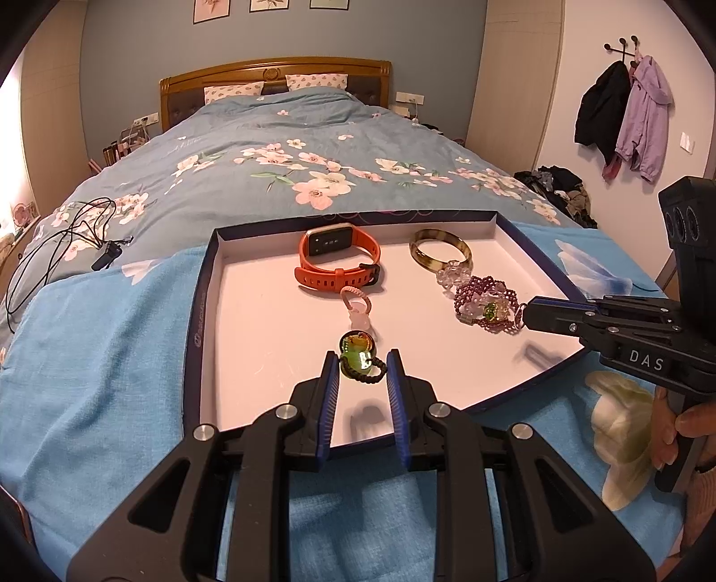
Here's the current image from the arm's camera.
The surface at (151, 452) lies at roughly ten centimetres from the camera.
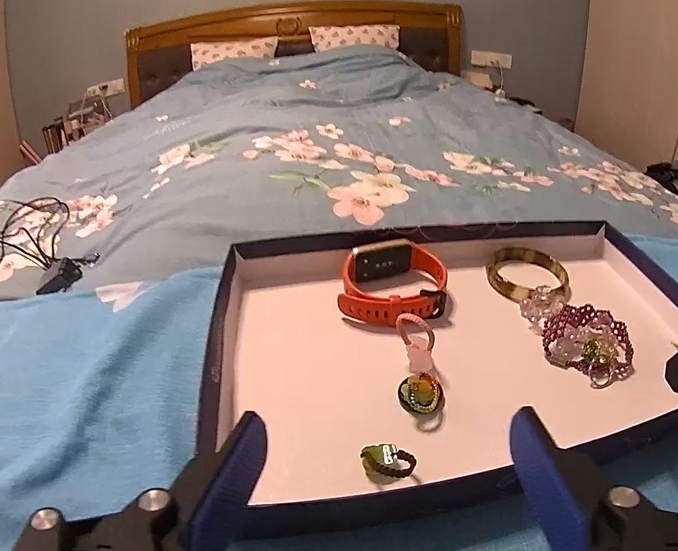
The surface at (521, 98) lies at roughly two hundred twenty-one centimetres from the camera.
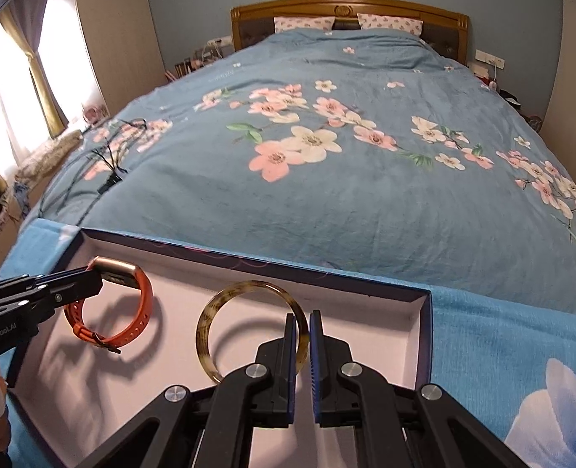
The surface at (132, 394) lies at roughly twelve centimetres from the camera.
